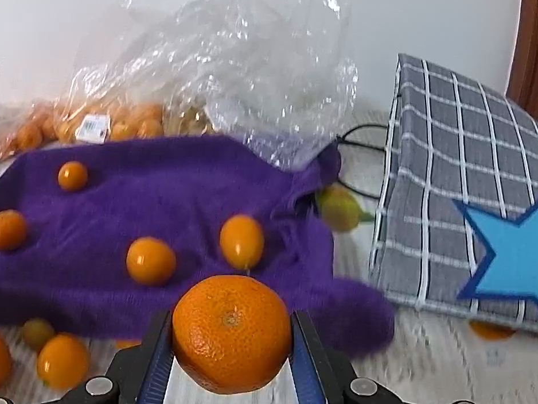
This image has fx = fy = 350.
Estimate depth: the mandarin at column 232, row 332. Close to 10.0 centimetres.
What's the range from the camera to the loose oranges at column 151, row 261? That's 23.5 centimetres.
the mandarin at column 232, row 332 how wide Around 3.6 centimetres across.
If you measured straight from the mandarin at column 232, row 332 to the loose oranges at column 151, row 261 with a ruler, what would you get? Just about 14.6 centimetres.
